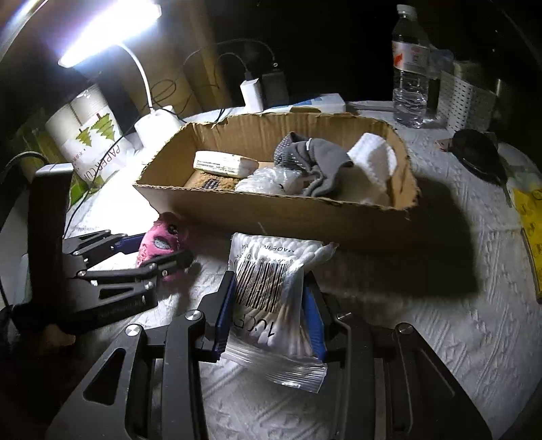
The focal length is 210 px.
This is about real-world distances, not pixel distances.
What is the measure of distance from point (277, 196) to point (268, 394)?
0.142 meters

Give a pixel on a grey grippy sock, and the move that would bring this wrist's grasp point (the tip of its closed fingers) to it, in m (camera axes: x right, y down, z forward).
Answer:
(315, 162), offset (0.045, -0.093, 0.064)

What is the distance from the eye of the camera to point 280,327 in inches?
3.69

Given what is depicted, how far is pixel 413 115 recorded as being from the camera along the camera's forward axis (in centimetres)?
25.9

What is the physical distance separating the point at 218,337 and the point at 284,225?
0.105 m

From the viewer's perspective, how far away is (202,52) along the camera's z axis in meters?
0.389

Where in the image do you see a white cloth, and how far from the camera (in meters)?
(373, 159), 0.163 meters

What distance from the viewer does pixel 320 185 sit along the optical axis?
171mm

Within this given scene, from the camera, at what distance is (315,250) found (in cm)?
11.2

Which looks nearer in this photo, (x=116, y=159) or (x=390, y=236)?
(x=390, y=236)

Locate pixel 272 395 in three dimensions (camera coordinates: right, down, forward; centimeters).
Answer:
(0.3, 12.6, 11.1)

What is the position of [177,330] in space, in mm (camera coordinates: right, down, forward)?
(-33, 41, 63)

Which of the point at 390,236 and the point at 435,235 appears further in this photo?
the point at 435,235

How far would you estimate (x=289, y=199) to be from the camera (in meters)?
0.127

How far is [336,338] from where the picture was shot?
0.220 feet

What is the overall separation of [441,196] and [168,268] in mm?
298

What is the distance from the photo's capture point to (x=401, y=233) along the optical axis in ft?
0.404

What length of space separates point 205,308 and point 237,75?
1.803ft

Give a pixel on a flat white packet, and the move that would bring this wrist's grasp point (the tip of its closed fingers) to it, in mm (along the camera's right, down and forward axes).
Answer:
[224, 164], offset (-48, -96, 83)

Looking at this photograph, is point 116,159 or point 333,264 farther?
point 116,159

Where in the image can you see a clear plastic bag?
(268, 181)
